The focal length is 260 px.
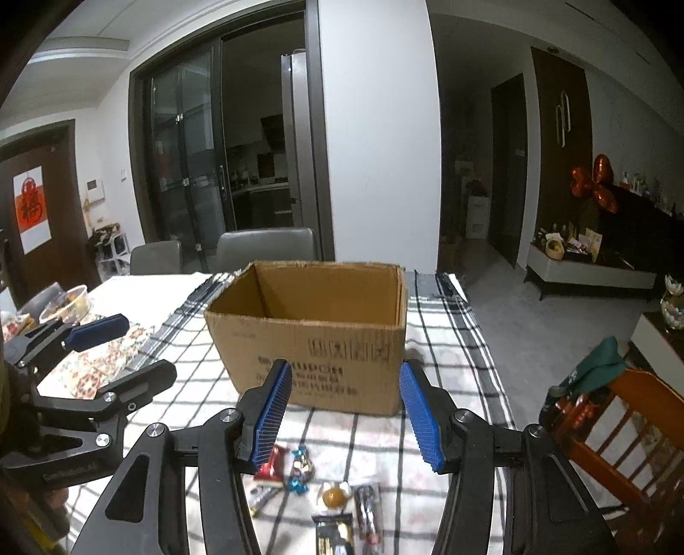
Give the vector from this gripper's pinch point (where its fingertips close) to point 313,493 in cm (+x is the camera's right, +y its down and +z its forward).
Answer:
(-3.6, 18.0, 9.5)

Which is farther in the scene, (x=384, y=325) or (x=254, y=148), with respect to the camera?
(x=254, y=148)

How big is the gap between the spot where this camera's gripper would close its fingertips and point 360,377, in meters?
0.16

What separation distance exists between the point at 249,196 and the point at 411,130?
9.332 feet

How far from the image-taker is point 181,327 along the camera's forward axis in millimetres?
519

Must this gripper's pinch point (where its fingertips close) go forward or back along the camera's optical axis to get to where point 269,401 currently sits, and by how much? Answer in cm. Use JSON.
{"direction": "back", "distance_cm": 4.6}

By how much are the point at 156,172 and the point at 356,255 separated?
1.67 m

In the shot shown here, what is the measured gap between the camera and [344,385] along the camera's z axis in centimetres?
29.1

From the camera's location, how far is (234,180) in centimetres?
341.1

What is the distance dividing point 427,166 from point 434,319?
1024mm

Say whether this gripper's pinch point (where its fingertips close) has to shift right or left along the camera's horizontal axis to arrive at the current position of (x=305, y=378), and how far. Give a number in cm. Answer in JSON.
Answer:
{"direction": "left", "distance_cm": 4.8}

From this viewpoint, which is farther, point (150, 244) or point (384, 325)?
point (150, 244)

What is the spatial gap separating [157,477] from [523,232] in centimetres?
285.8

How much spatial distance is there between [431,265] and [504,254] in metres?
1.83

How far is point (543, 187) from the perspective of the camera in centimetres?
168.4

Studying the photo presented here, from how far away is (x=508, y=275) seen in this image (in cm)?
223.9

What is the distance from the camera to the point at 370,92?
1.04m

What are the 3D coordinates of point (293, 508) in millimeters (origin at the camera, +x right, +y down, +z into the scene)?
(-56, 227, 207)

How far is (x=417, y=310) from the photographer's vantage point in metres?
0.53

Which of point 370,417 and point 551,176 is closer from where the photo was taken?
point 370,417

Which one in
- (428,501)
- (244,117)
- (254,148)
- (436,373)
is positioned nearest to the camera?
(428,501)

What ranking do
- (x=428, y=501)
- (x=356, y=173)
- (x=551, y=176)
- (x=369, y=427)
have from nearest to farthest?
(x=428, y=501) → (x=369, y=427) → (x=356, y=173) → (x=551, y=176)

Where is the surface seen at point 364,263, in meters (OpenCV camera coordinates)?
(0.026, -0.044, 0.372)

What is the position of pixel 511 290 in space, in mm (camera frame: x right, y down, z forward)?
(1449, -32, 1976)

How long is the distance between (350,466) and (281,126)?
12.596ft

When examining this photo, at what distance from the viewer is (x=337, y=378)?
28.6cm

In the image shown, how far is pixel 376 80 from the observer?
100.0cm
